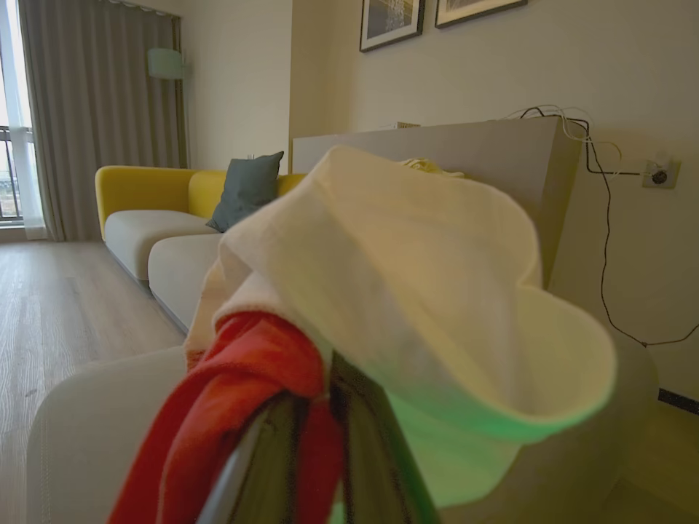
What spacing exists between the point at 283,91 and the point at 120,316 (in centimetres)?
148.6

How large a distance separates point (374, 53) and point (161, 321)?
1.68 metres

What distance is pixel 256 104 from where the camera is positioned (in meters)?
2.28

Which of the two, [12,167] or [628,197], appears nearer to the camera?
[628,197]

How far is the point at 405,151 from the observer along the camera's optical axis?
141.5 cm

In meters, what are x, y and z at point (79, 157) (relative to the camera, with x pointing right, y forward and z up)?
(-2.205, 2.735, 0.857)

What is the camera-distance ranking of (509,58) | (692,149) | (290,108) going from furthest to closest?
(290,108) → (509,58) → (692,149)

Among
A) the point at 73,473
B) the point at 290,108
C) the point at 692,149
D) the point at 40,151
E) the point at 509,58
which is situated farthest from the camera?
the point at 40,151

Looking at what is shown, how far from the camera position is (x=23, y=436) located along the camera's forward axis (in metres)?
0.79

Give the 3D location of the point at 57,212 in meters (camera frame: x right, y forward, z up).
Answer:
(-2.380, 2.716, 0.402)

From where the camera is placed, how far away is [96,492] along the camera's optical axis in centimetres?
32.3

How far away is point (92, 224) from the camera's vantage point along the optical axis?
9.452 ft

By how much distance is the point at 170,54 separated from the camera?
2895 mm

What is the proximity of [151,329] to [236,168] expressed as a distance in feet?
2.87

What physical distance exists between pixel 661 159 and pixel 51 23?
371.4cm

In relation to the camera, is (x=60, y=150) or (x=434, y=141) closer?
(x=434, y=141)

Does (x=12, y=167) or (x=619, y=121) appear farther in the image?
(x=12, y=167)

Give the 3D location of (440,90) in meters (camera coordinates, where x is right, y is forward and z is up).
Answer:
(0.405, 1.637, 0.765)

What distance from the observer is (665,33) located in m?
1.09

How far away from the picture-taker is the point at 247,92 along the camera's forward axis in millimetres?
2341

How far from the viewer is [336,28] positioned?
80.42 inches

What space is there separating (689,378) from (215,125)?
118.35 inches

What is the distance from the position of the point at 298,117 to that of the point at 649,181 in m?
1.65
